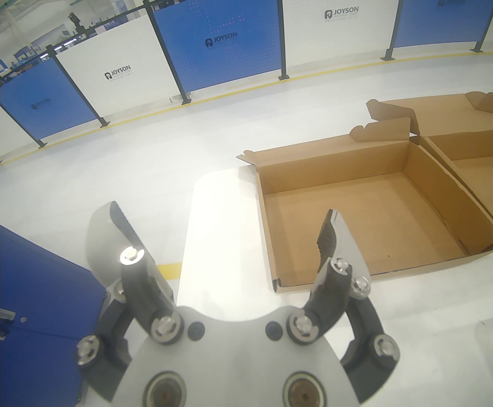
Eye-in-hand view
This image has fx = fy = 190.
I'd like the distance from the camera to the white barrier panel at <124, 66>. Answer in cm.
246.4cm

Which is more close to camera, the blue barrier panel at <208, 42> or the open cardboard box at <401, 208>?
the open cardboard box

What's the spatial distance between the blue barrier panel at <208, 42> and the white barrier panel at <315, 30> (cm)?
139.1cm

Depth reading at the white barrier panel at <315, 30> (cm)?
222.6cm

